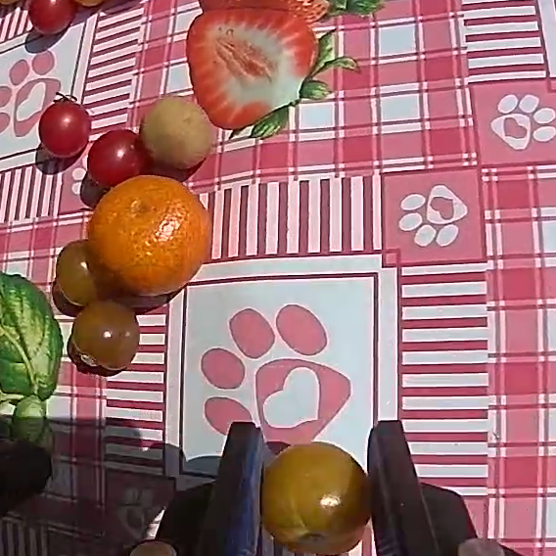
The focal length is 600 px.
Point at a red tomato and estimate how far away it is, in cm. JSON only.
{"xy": [117, 158], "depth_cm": 19.7}
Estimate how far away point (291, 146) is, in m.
0.19
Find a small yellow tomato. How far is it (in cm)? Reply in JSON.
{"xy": [313, 485], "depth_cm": 11.0}
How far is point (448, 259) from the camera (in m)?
0.17
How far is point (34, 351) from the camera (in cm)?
21.7
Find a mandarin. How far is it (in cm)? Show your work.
Location: (150, 228)
Opposite edges: (107, 276), (192, 192)
Apparent size = √((192 - 107)² + (276 - 192)²) = 120 px
Physical size ≈ 3.6 cm
Depth = focal length × physical size / apparent size = 600 × 3.6 / 120 = 18.0 cm
